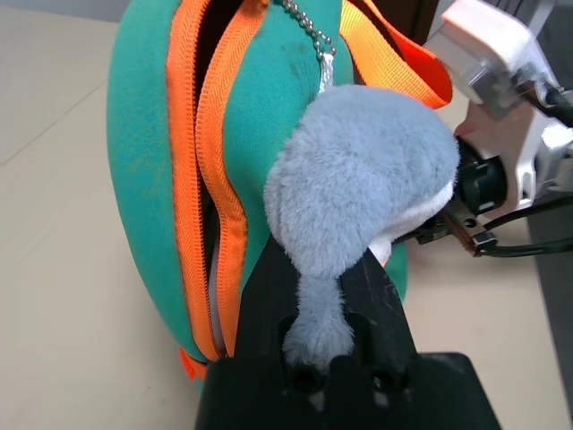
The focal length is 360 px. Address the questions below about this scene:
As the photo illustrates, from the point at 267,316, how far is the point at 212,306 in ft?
0.237

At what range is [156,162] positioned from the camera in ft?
0.411

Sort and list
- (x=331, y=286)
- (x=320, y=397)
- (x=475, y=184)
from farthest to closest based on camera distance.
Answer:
(x=475, y=184), (x=331, y=286), (x=320, y=397)

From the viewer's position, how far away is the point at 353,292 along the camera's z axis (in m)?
0.081

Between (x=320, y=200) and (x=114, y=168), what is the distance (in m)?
0.086

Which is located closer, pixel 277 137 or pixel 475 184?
pixel 277 137

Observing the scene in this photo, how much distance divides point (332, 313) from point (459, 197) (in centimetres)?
18.8

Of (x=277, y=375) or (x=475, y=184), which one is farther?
(x=475, y=184)

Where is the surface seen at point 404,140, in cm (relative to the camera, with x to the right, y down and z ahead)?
(3.2, -2.1, 9.5)

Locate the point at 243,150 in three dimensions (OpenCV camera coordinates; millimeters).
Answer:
(-14, -21, 109)

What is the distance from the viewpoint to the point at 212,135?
11.5 centimetres

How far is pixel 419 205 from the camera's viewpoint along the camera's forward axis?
0.101 metres

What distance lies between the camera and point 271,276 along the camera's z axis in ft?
0.284

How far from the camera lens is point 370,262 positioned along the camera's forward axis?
89 millimetres

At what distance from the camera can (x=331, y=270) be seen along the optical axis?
0.279ft

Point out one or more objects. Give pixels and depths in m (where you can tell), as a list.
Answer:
- orange zip (192,179): 0.124 m
- bead chain (309,31)

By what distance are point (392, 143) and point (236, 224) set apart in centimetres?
6.0

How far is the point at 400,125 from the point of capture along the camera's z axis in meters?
0.097
